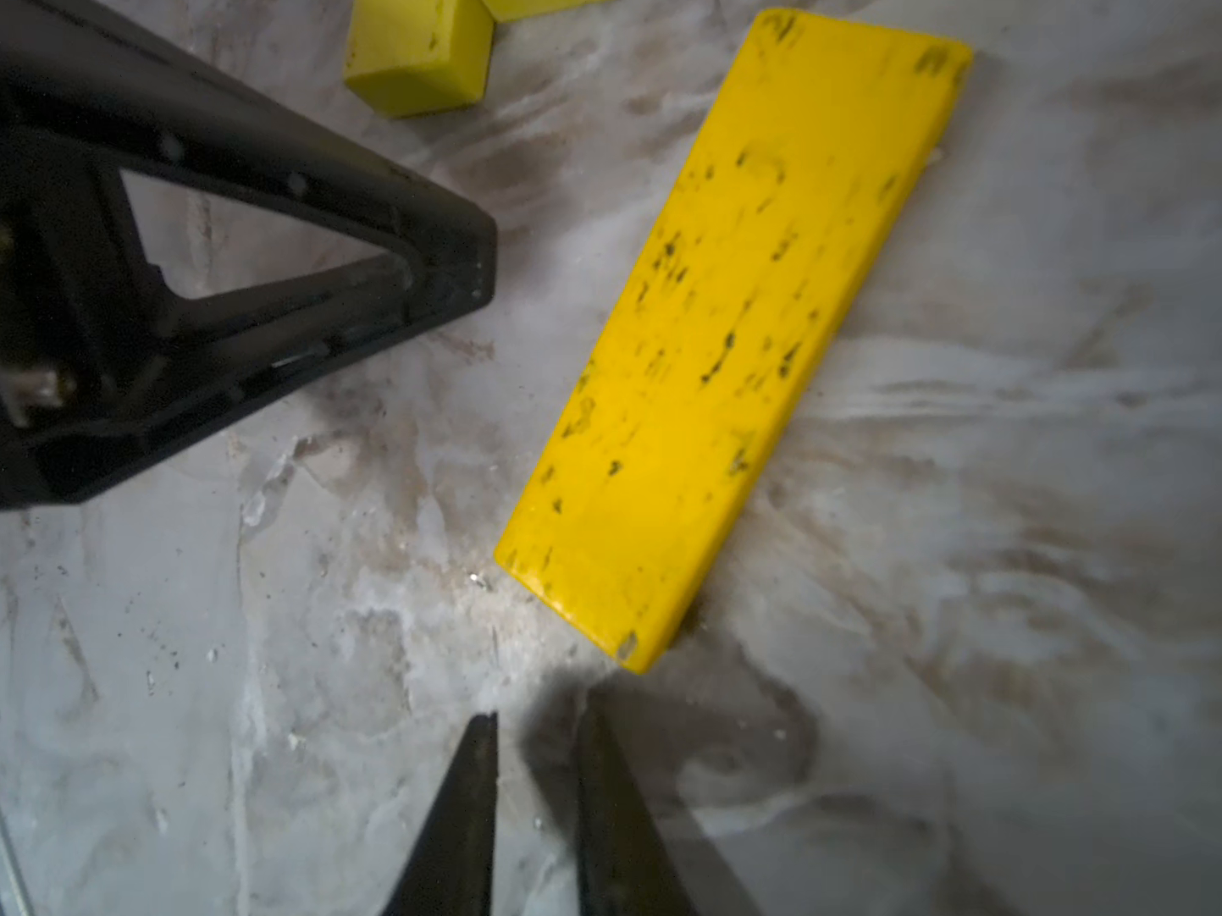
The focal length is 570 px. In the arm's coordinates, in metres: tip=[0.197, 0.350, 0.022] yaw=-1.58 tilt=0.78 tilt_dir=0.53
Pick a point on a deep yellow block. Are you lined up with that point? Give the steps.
Deep yellow block: pixel (732, 339)
Going straight down, the gripper lands at: (557, 734)
Gap right in the picture: about 0.035 m
Gap up in the picture: about 0.058 m
Picture right, in the arm's axes = (cos(yaw), sin(yaw)) = (cos(-1.58), sin(-1.58)) = (-0.009, -1.000)
Picture up, in the arm's axes = (-sin(yaw), cos(yaw)) = (1.000, -0.009)
Move = gap right * picture right + gap up * picture up = 0.035 * (-0.009, -1.000) + 0.058 * (1.000, -0.009) = (0.058, -0.036) m
New position = tip + move = (0.197, 0.350) + (0.058, -0.036) = (0.255, 0.314) m
Distance to move = sqrt(0.058^2 + (-0.036)^2) = 0.068 m
Lined up (within 0.02 m)? 0.068 >= 0.02, so no
